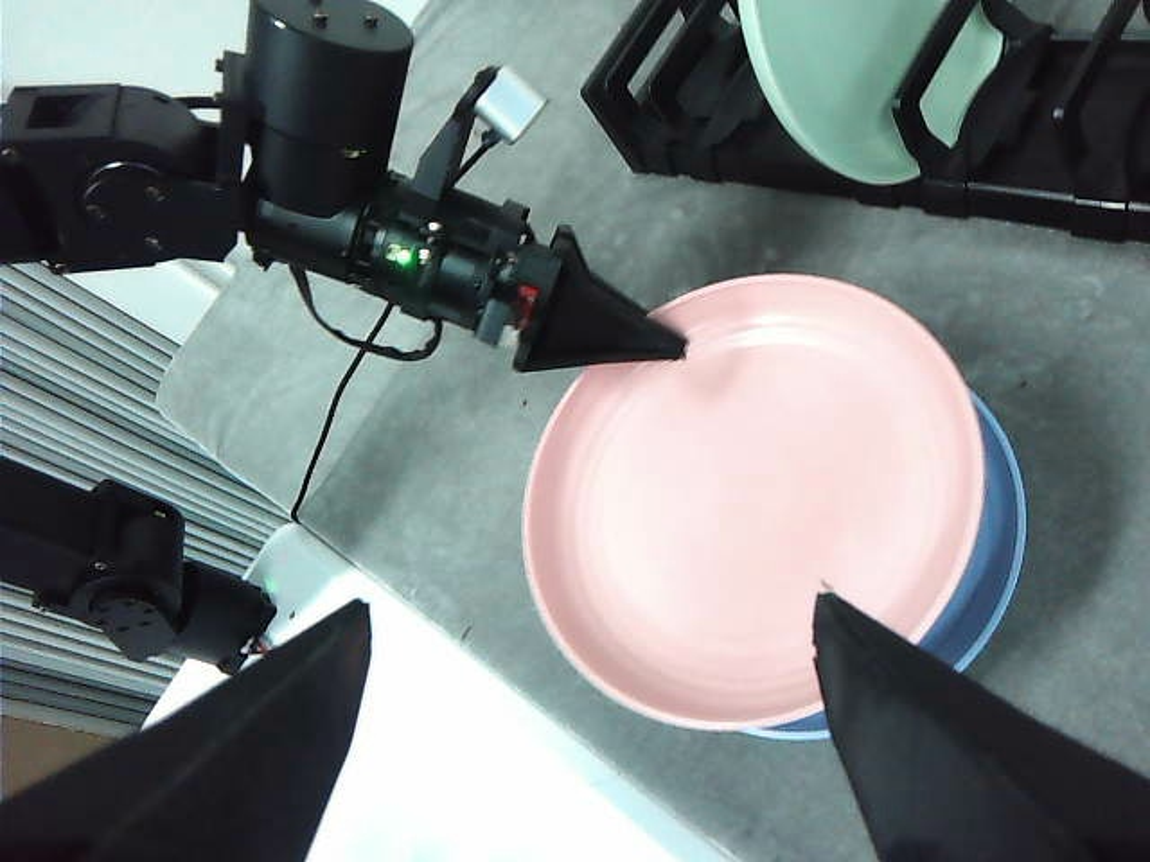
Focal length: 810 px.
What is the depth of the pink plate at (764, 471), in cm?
32.0
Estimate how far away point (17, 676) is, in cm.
146.7
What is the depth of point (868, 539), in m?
0.319
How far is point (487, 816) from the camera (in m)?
0.427
